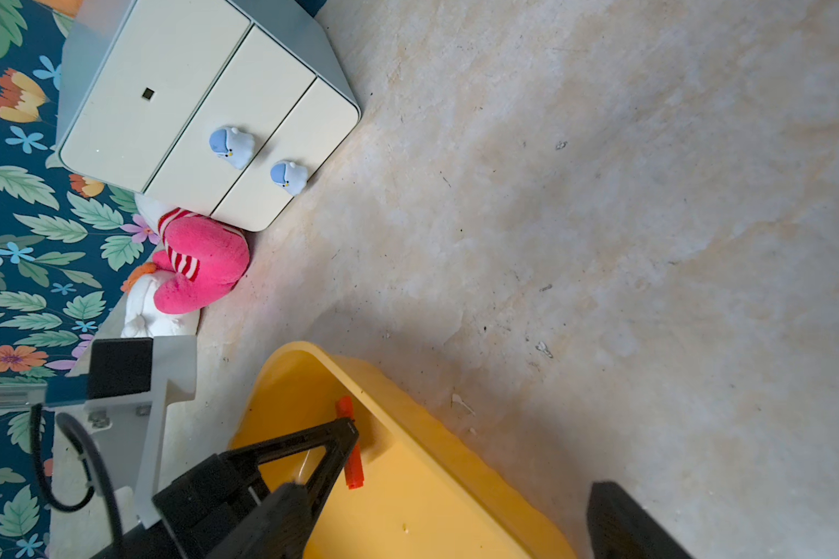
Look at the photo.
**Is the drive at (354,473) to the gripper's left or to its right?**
The answer is left.

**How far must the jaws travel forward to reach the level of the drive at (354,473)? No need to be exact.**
The drive at (354,473) is 10 centimetres ahead.

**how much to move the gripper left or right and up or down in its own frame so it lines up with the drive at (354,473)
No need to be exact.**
It's 5 centimetres to the left and 12 centimetres down.

